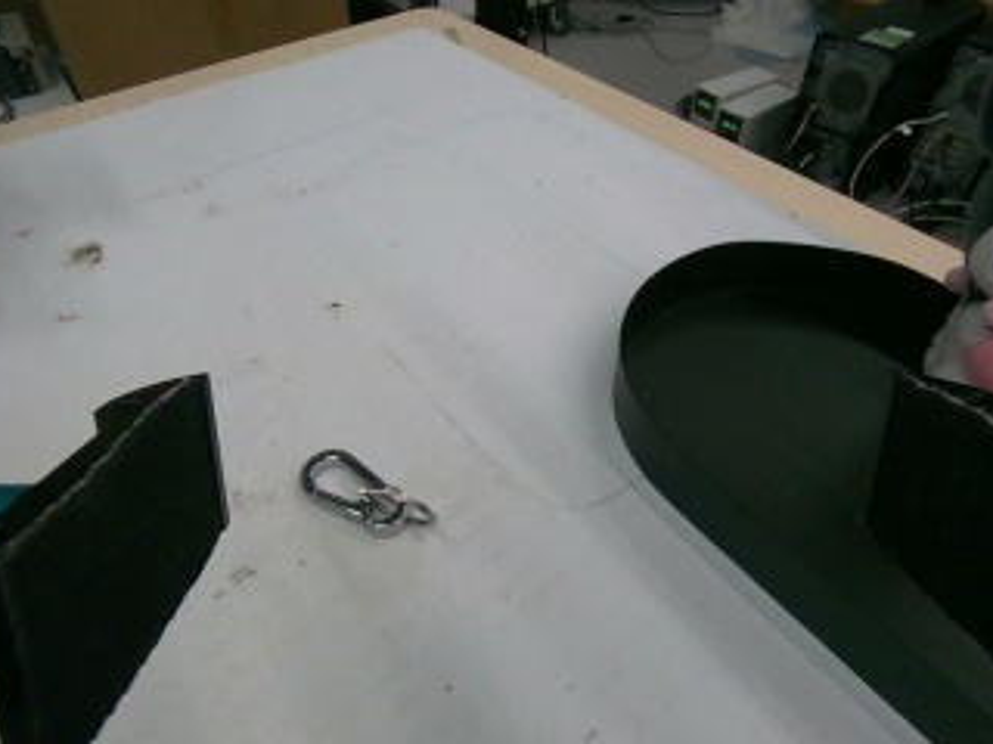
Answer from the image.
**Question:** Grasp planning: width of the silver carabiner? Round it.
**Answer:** Width-wise, the silver carabiner comes in at 2 cm.

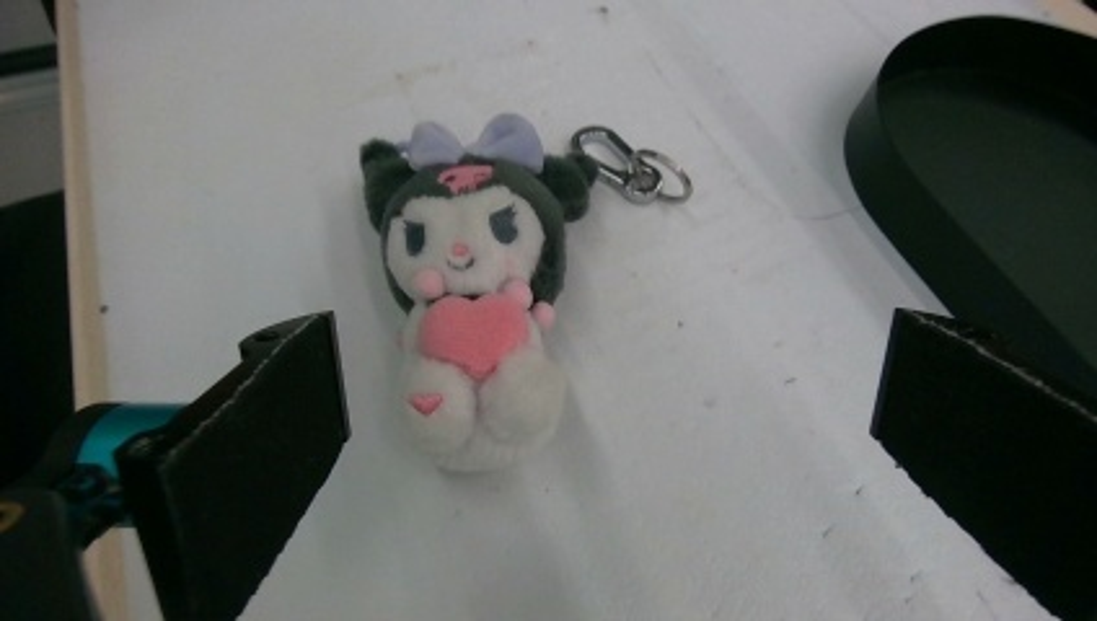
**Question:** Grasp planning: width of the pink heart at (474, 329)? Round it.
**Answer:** Width-wise, the pink heart at (474, 329) comes in at 3 cm.

